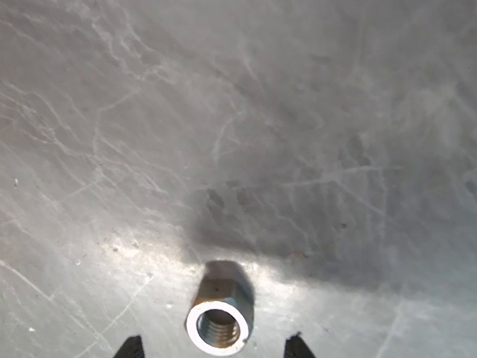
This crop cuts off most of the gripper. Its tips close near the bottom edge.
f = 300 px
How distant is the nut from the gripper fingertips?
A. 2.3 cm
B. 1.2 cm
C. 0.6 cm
A.
